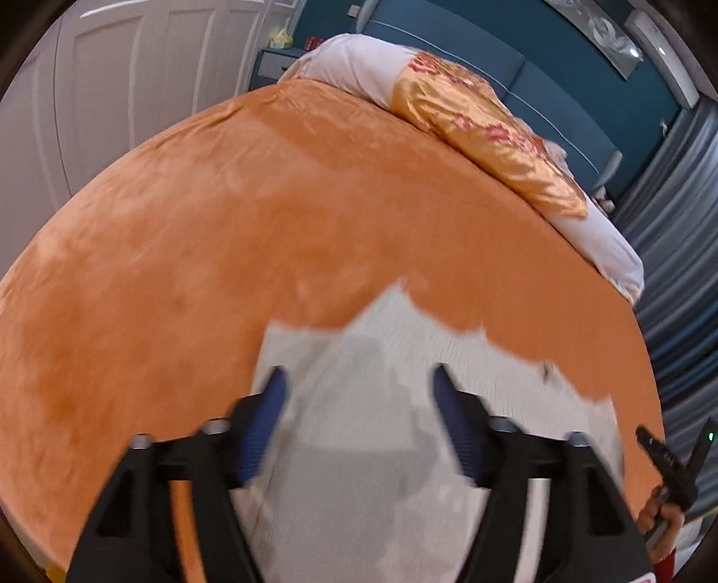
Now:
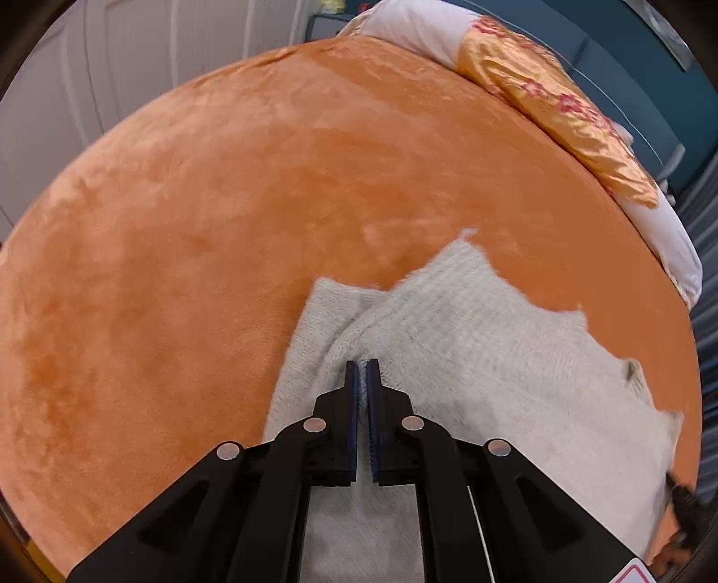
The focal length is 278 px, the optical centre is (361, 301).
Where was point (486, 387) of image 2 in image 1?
[395, 395]
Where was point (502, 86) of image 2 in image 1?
[432, 122]
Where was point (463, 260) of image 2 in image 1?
[374, 303]
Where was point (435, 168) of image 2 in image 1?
[357, 224]
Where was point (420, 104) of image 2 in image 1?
[349, 158]
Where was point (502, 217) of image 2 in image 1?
[415, 259]
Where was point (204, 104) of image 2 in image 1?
[166, 171]
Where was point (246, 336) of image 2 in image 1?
[221, 371]
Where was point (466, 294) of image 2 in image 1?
[377, 329]
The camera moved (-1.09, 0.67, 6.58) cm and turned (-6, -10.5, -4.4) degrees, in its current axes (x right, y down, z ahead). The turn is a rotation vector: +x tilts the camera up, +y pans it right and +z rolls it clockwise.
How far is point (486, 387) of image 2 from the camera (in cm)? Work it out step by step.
In image 1: (395, 395)
Lens distortion: too large to triangulate
Depth by eye ≈ 14.3 cm
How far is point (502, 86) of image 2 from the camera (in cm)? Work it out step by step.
In image 1: (432, 122)
Lens distortion: too large to triangulate
Depth by eye ≈ 51.1 cm
